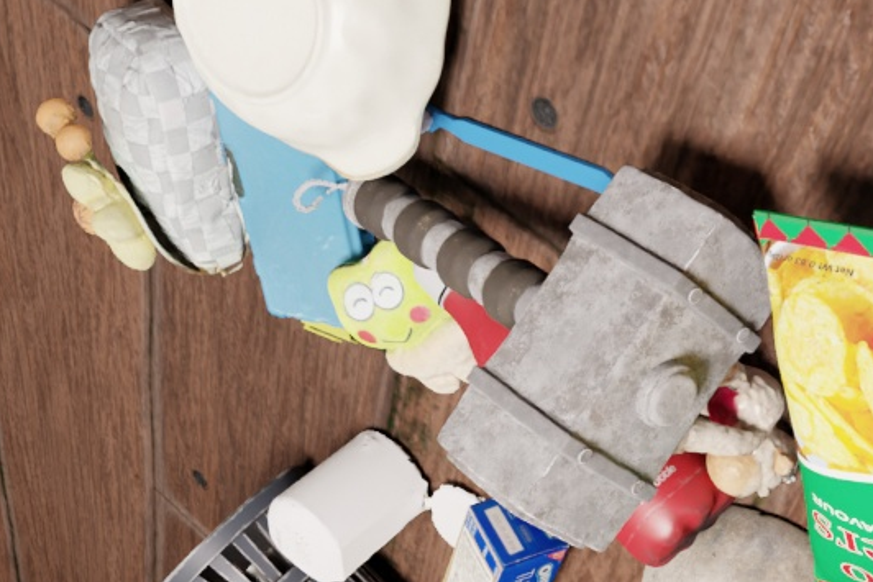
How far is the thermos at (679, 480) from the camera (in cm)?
88.5
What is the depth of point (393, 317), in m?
0.947
